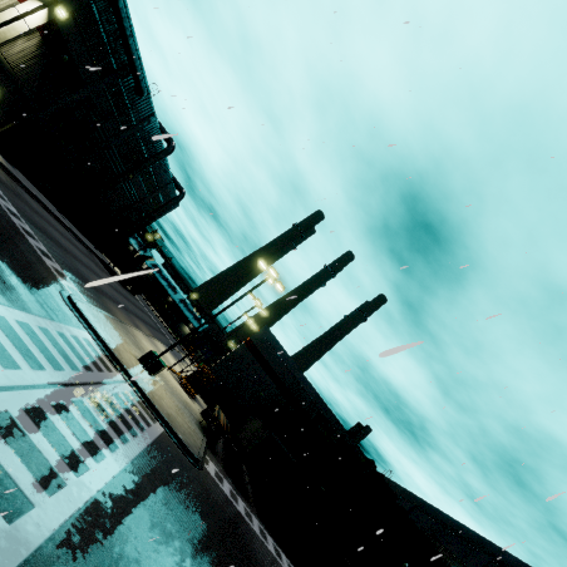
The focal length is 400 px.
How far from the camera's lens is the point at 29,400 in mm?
9158

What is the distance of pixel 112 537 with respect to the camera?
309 inches

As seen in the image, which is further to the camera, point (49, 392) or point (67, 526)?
point (49, 392)

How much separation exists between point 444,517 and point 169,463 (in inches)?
1028

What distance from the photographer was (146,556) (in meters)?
8.46

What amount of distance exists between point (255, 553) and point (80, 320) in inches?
533

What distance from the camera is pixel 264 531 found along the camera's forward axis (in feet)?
75.0

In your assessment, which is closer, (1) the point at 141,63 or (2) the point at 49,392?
(2) the point at 49,392

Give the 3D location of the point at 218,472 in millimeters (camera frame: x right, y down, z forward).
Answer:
(-3883, 11641, 23536)

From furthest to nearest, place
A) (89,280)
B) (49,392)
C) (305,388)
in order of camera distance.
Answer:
(305,388), (89,280), (49,392)

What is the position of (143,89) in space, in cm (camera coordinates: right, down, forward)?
(-1319, -1812, 4185)

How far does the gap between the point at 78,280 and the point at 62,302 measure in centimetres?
983

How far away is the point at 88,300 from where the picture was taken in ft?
85.0

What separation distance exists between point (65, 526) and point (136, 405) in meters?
10.9

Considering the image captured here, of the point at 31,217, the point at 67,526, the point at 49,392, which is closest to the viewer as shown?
the point at 67,526

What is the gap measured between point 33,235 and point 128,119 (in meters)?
26.1

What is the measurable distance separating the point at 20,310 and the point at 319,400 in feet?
124

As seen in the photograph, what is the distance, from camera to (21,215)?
2652 cm

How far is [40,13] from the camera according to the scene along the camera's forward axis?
31.4 m

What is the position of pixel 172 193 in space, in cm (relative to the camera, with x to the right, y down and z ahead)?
(-1735, -1361, 6716)

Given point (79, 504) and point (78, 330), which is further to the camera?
point (78, 330)

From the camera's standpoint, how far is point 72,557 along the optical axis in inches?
250

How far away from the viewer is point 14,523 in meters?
5.84
